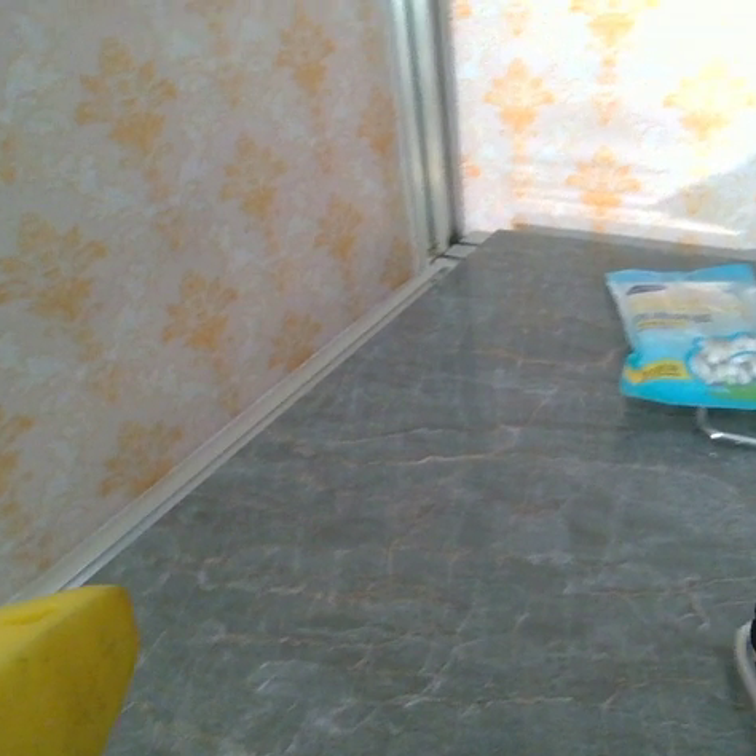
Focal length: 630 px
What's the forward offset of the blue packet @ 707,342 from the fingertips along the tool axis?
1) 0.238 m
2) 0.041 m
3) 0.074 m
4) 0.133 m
1
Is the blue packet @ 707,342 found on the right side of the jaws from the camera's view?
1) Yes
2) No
1
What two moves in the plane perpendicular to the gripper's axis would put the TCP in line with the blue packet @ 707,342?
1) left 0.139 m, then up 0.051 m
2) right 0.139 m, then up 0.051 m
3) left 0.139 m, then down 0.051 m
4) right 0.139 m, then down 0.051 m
4
